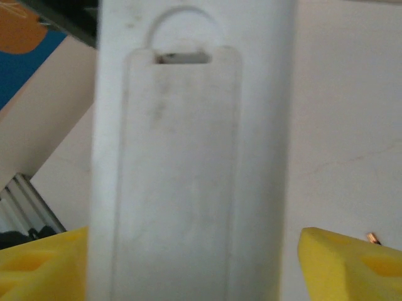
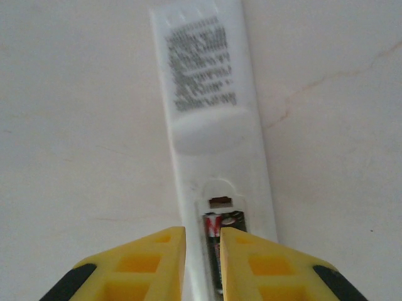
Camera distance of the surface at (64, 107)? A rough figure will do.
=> 17 cm
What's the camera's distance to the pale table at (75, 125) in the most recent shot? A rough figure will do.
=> 17 cm
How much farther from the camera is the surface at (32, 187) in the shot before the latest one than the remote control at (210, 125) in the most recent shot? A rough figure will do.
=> 48 cm
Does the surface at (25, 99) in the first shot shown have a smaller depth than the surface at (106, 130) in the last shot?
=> no
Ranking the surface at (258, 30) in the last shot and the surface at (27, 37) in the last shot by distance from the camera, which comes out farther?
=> the surface at (27, 37) in the last shot
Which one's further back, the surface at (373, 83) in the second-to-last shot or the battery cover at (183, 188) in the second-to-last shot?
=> the surface at (373, 83) in the second-to-last shot
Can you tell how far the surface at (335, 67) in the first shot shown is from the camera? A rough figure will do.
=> 44 cm
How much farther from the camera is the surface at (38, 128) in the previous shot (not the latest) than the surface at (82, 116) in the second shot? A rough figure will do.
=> 46 cm
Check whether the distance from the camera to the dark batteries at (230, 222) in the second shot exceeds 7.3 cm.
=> yes
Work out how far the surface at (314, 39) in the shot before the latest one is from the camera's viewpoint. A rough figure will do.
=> 48 cm
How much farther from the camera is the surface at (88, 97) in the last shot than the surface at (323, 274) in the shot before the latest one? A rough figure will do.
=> 8 cm
